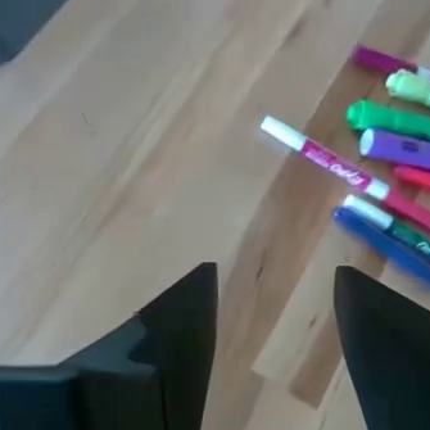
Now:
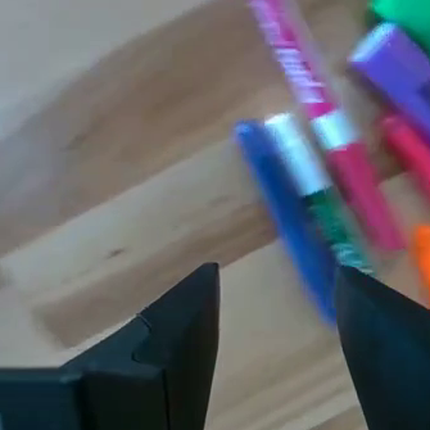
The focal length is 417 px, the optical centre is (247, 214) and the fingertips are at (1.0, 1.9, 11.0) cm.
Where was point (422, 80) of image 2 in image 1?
[400, 143]
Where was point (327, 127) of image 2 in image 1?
[374, 189]
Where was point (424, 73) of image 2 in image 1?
[399, 140]
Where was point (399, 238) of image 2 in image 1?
out of view
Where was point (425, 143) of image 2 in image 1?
[419, 170]
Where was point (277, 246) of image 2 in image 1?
[389, 265]
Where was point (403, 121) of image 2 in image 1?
[403, 166]
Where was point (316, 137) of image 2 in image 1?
[372, 197]
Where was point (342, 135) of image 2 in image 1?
[382, 189]
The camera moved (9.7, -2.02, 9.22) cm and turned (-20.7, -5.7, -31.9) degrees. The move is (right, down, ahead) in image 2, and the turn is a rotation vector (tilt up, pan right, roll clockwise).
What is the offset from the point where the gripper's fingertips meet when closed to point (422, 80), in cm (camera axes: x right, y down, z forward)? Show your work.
In image 1: (400, 143)
Lens distortion: small
Without the rotation = (400, 143) rotated by (20.7, 5.7, 31.9) degrees = (526, 96)
Parallax in x = 526 - 422 = 104 px
Pixels from centre = 526 - 247 = 279 px
Depth = (focal length * move right - pixels from centre * move ahead) / parallax = (417 * 9.7 - 279 * 9.22) / 104 = (4044.9 - 2572.38) / 104 = 1472.52 / 104 = 14.2 cm
Right of the camera = (x - centre x) * depth / focal length = (422 - 247) * 14.2 / 417 = 6.0 cm
Down from the camera = (y - centre y) * depth / focal length = (80 - 214) * 14.2 / 417 = -4.6 cm
Offset = (right, down, depth) - fingertips = (6.0, -4.6, 14.2) - (1.0, 1.9, 11.0) = (5.0, -6.5, 3.2) cm
Would the fingertips close on that exact spot? no
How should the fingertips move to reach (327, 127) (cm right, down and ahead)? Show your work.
In image 1: (374, 189)
Lens distortion: small
Without the rotation = (374, 189) rotated by (20.7, 5.7, 31.9) degrees = (465, 126)
Parallax in x = 465 - 327 = 138 px
Pixels from centre = 465 - 247 = 218 px
Depth = (focal length * move right - pixels from centre * move ahead) / parallax = (417 * 9.7 - 218 * 9.22) / 138 = (4044.9 - 2009.96) / 138 = 2034.94 / 138 = 14.7 cm
Right of the camera = (x - centre x) * depth / focal length = (327 - 247) * 14.7 / 417 = 2.8 cm
Down from the camera = (y - centre y) * depth / focal length = (127 - 214) * 14.7 / 417 = -3.1 cm
Offset = (right, down, depth) - fingertips = (2.8, -3.1, 14.7) - (1.0, 1.9, 11.0) = (1.8, -5.0, 3.7) cm
Would the fingertips close on that exact spot? no
